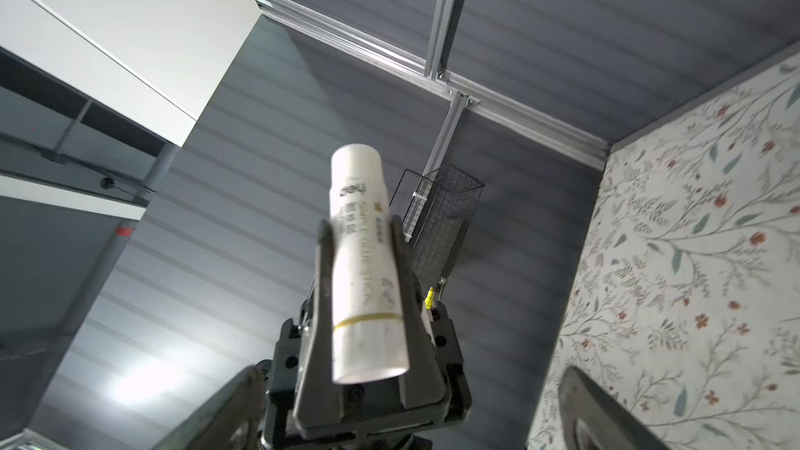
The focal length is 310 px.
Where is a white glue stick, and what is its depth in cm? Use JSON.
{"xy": [370, 356], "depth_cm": 9.7}
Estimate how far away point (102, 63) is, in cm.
153.3
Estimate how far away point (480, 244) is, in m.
0.74
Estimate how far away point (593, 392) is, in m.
0.08
